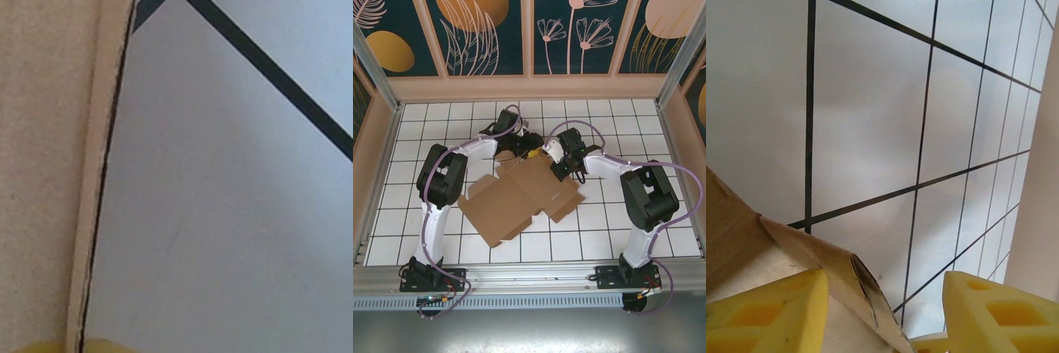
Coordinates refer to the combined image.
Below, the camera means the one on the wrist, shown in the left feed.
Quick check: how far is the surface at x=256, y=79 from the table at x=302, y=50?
0.013 metres
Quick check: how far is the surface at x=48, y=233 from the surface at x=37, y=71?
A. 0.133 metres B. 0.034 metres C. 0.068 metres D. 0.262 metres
B.
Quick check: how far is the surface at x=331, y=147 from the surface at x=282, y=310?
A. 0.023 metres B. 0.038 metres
B.
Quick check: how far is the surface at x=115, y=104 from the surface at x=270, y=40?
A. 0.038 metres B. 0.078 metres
A.
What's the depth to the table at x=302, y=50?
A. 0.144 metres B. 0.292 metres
A.
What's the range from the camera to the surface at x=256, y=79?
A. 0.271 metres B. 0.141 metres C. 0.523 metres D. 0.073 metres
B.
